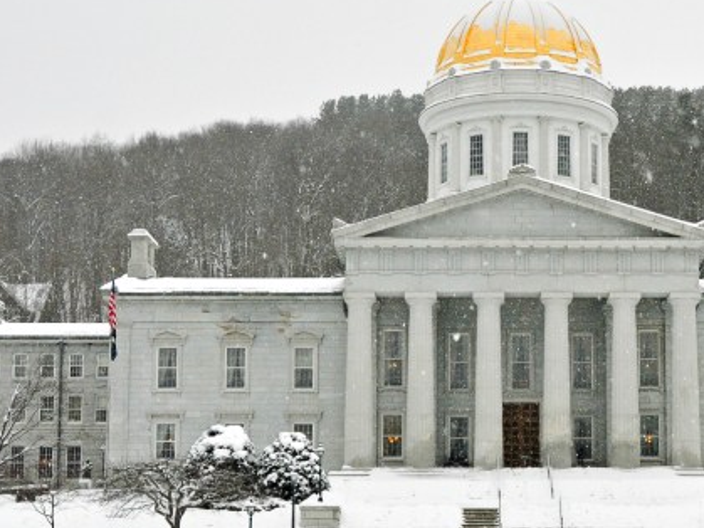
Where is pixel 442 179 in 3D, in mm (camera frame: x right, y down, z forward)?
(4612, -4306, 66836)

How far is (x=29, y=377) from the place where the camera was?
6589cm

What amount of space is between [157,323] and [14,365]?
9960mm

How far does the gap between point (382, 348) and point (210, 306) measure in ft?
26.7

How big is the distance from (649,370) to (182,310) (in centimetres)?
2130

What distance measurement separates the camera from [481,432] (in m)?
52.6

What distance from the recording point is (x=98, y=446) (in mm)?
65921

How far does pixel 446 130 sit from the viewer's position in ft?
219

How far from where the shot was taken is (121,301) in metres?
60.9

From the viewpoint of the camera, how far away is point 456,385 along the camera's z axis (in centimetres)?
5829

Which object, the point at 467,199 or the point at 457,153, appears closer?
the point at 467,199

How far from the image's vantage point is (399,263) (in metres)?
55.3

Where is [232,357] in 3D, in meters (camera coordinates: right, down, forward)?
(-5.35, 4.24, 60.18)

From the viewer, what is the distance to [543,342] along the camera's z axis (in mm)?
57054

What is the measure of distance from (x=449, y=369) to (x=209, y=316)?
1119 cm

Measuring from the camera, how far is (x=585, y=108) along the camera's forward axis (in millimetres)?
65201

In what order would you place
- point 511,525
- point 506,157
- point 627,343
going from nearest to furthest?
point 511,525
point 627,343
point 506,157

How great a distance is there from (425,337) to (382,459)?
5724 millimetres

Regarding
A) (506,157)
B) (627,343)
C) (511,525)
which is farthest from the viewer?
(506,157)

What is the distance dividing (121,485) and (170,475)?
243cm

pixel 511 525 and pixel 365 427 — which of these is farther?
pixel 365 427

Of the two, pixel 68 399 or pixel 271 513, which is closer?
pixel 271 513

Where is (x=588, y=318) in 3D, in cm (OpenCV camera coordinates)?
(1057, 241, 5793)
